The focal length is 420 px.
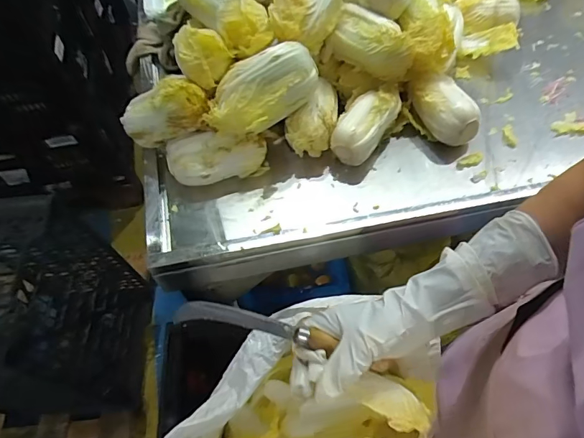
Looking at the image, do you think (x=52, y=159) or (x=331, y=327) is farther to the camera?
(x=52, y=159)

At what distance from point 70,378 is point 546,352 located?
36.07 inches

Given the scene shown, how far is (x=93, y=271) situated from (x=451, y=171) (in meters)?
0.87

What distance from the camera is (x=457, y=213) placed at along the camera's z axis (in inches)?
21.68

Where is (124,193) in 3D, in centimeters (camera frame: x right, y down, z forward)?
(-56.6, -8.0, 154.0)

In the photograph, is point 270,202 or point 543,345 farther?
point 270,202

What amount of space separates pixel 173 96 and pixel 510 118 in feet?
1.69

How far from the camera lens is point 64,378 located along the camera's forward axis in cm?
88.8

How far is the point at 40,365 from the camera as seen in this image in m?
0.83

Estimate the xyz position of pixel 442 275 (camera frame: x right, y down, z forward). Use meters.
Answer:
(0.140, 0.052, 0.370)

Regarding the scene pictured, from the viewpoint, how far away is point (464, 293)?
363 mm

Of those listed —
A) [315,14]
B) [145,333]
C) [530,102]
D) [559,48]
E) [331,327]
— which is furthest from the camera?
[145,333]

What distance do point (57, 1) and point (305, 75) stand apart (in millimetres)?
1000

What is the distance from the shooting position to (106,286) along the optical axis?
1.10 meters

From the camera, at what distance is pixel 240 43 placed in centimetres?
57.1

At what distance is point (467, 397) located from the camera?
40.1 centimetres

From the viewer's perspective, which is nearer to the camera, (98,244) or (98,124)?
(98,244)

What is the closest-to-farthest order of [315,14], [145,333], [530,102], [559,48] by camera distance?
[315,14] < [530,102] < [559,48] < [145,333]

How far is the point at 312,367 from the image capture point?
0.38 meters

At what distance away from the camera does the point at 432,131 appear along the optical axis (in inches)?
24.30

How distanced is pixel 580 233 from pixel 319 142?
39.3 cm

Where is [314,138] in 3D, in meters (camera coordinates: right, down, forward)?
(0.035, -0.109, 0.591)

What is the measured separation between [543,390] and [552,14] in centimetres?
84.8
